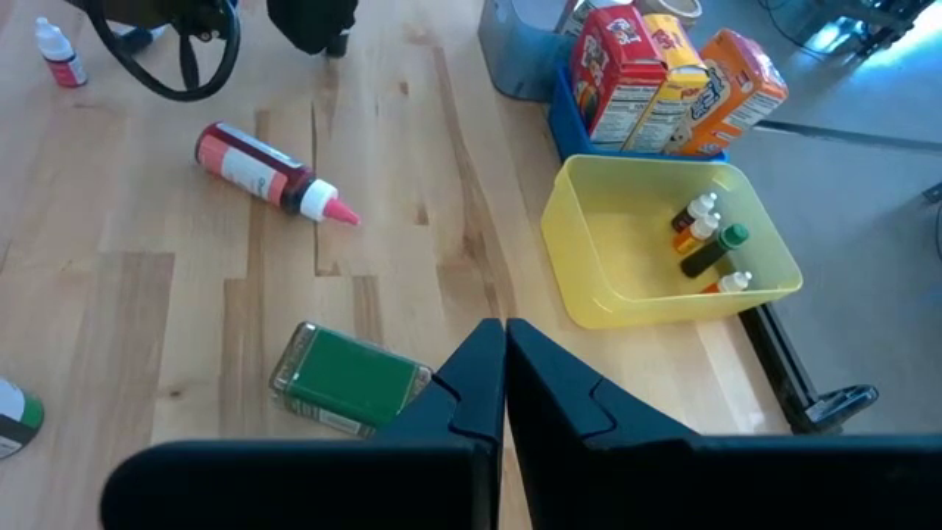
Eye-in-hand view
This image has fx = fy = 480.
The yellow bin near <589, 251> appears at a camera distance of 13.0 inches.
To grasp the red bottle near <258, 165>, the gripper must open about 1.3 inches.
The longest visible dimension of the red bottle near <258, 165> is 4.7 inches.
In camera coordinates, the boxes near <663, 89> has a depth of 14.4 inches.
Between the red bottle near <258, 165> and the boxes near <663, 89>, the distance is 11.9 inches.
